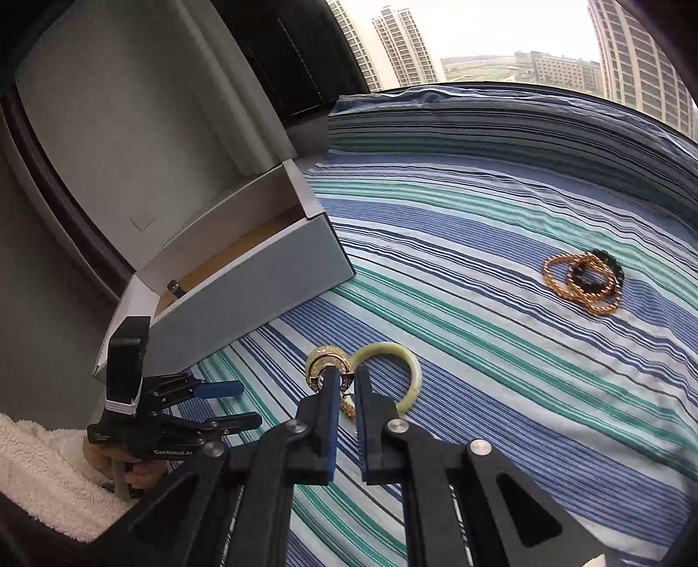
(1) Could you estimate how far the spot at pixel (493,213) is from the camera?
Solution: 35.5 cm
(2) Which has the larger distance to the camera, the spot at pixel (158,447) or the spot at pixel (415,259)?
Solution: The spot at pixel (415,259)
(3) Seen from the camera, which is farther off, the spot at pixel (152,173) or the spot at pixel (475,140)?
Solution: The spot at pixel (152,173)
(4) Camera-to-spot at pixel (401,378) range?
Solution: 26.0 cm
